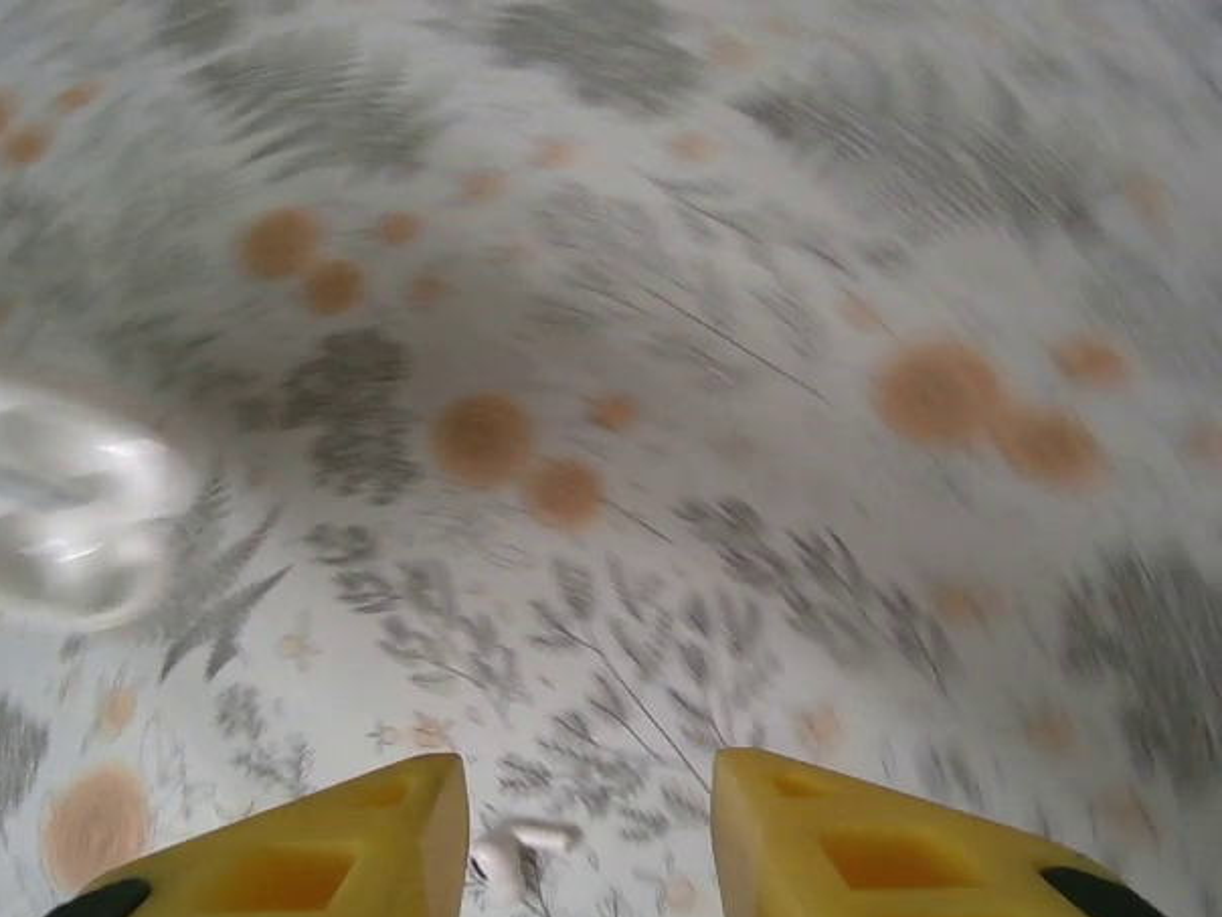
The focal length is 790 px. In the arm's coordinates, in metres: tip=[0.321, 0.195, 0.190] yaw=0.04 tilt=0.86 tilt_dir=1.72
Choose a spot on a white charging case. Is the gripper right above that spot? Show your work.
White charging case: at (55, 490)
Going straight down, the gripper lands at: (654, 812)
Offset right in the image ≈ -0.087 m
Offset up in the image ≈ 0.048 m
Image right, in the arm's axes = (cos(yaw), sin(yaw)) = (cos(0.04), sin(0.04)) = (0.999, 0.040)
Image up, in the arm's axes = (-sin(yaw), cos(yaw)) = (-0.040, 0.999)
Move = offset right × image right + offset up × image up = -0.087 × (0.999, 0.040) + 0.048 × (-0.040, 0.999) = (-0.089, 0.044) m
Goal = tip + move = (0.321, 0.195) + (-0.089, 0.044) = (0.232, 0.239) m
Distance to move = √((-0.089)² + 0.044²) = 0.099 m
Lined up (within 0.02 m)? 0.099 ≥ 0.02, so no
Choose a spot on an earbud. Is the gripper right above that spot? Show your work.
Earbud: at (500, 855)
Going straight down, the gripper lands at: (654, 812)
Offset right in the image ≈ -0.049 m
Offset up in the image ≈ -0.011 m
Image right, in the arm's axes = (cos(yaw), sin(yaw)) = (cos(0.04), sin(0.04)) = (0.999, 0.040)
Image up, in the arm's axes = (-sin(yaw), cos(yaw)) = (-0.040, 0.999)
Move = offset right × image right + offset up × image up = -0.049 × (0.999, 0.040) + (-0.011) × (-0.040, 0.999) = (-0.049, -0.013) m
Goal = tip + move = (0.321, 0.195) + (-0.049, -0.013) = (0.272, 0.182) m
Distance to move = √((-0.049)² + (-0.013)²) = 0.051 m
Lined up (within 0.02 m)? 0.051 ≥ 0.02, so no
